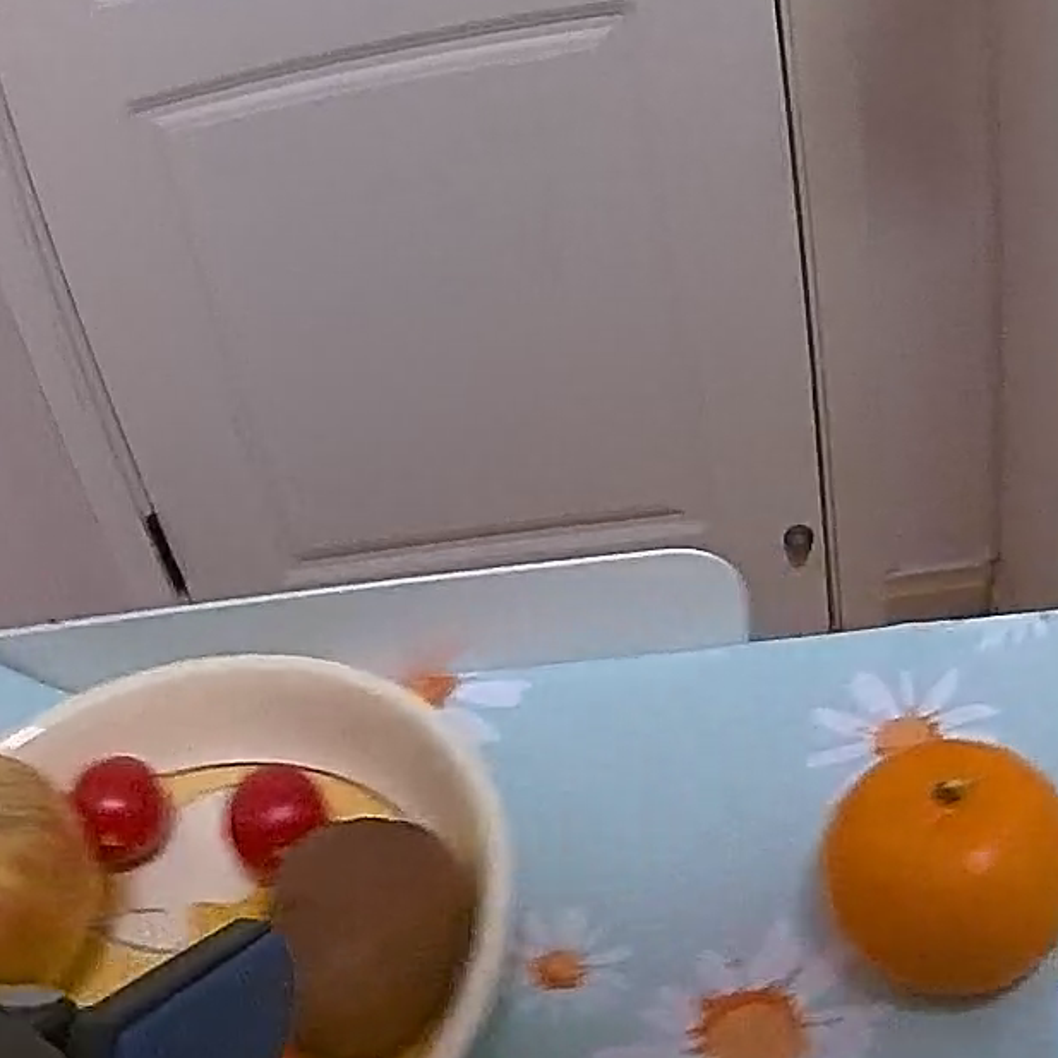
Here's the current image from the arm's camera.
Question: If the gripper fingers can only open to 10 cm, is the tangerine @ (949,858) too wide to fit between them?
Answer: No.

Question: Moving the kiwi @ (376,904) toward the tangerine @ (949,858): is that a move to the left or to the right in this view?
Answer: Right.

